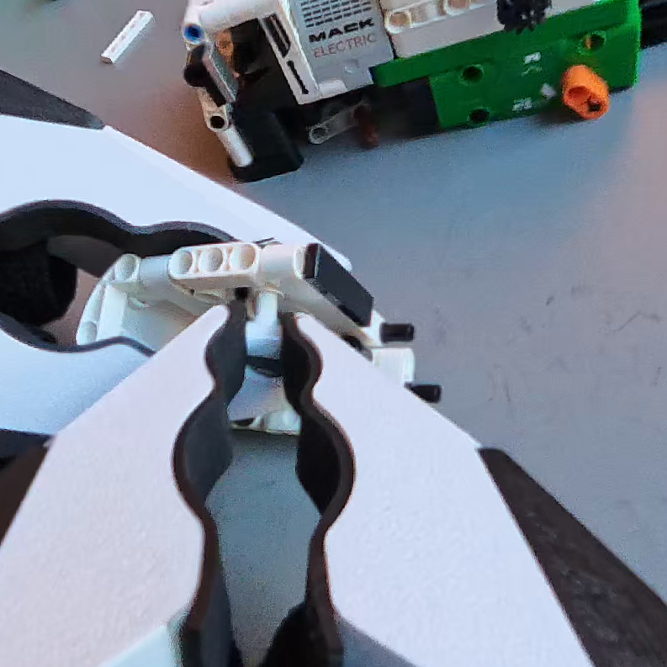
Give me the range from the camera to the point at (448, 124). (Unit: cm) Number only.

22.7

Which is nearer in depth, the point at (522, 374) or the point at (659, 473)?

point at (659, 473)

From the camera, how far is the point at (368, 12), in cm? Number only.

19.8

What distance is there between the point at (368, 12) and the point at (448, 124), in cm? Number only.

4.5

